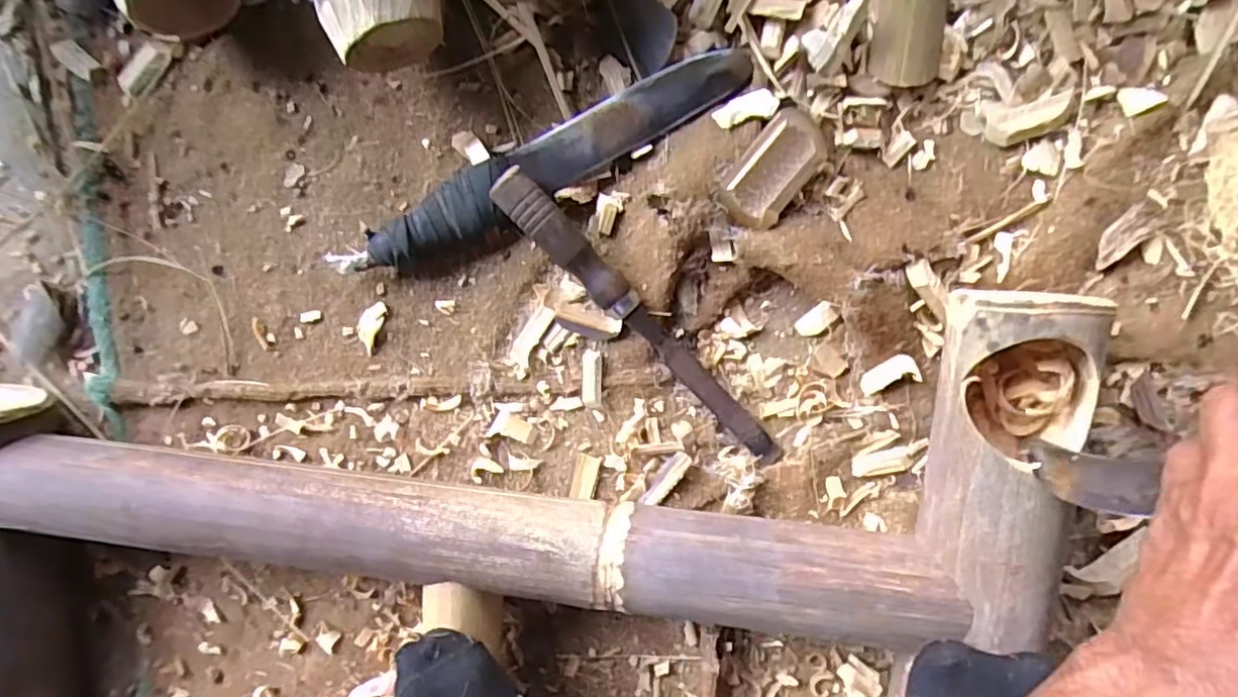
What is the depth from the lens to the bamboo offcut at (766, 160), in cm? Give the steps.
Edges: (817, 124), (734, 220)
Actual span parallel to the image plane ≈ 7.4 cm
Span in pixels = √((817 − 734)² + (220 − 124)²) = 127 px
Focal length ≈ 640 px
Depth = focal length × actual span ÷ span in pixels = 640 × 7.4 ÷ 127 = 37.3 cm
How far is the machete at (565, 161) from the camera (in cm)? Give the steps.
Edges: (385, 265), (729, 49)
Actual span parallel to the image plane ≈ 25.4 cm
Span in pixels = √((729 − 385)² + (265 − 49)²) = 406 px
Depth = focal length × actual span ÷ span in pixels = 640 × 25.4 ÷ 406 = 40.0 cm
